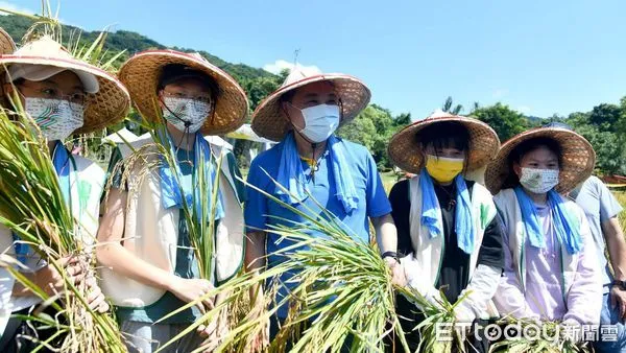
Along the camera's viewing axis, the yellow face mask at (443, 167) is 5.8 feet out.
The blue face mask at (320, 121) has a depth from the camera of 5.5 feet.
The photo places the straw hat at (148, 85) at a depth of 5.6 feet.
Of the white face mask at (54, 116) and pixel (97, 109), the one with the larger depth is pixel (97, 109).
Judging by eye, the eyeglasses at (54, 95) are 4.7 feet from the camera.
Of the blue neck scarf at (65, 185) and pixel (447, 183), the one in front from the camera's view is the blue neck scarf at (65, 185).
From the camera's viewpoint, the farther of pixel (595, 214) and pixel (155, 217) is pixel (595, 214).
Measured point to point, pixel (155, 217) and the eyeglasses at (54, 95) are 1.3 feet apart.
